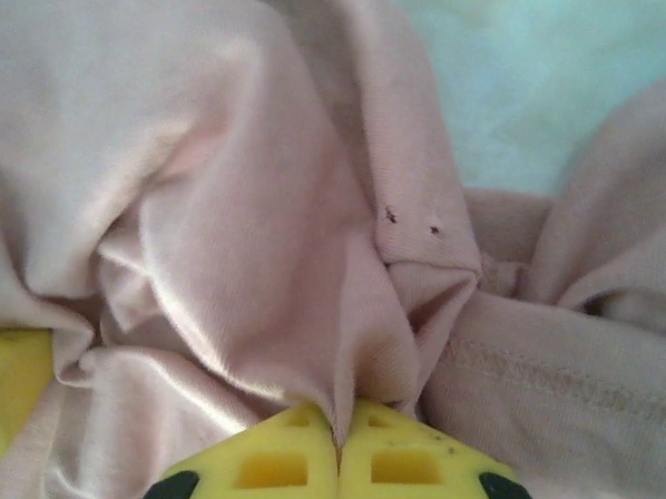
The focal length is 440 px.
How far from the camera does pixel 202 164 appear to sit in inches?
4.13

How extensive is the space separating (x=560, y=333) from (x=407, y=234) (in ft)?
0.129

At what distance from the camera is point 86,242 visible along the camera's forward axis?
0.397ft

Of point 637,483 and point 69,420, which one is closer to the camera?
point 637,483

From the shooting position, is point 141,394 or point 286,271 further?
point 141,394

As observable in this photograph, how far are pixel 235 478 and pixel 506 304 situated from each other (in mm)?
68

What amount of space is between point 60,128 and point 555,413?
5.67 inches

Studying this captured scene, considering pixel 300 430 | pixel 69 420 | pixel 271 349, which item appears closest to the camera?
pixel 300 430

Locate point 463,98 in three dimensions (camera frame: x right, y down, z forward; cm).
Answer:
(3.8, -4.4, 12.6)

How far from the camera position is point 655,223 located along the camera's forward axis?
0.307ft

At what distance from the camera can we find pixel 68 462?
0.141 meters

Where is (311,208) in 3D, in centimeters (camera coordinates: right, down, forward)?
(-0.5, -1.0, 10.6)

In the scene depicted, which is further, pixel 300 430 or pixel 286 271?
pixel 286 271

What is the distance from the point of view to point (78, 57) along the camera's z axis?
11.8cm

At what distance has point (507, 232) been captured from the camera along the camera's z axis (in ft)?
0.390

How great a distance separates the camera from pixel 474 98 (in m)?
0.126

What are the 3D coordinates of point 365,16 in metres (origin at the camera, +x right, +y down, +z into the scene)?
(0.008, -0.059, 0.111)

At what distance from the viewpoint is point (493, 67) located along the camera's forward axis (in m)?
0.124

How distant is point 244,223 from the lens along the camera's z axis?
0.095 metres

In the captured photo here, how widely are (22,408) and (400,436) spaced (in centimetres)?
12.6

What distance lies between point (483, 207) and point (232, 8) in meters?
0.081

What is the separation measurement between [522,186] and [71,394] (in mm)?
158

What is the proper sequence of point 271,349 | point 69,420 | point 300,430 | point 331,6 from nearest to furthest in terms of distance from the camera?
point 300,430
point 271,349
point 331,6
point 69,420
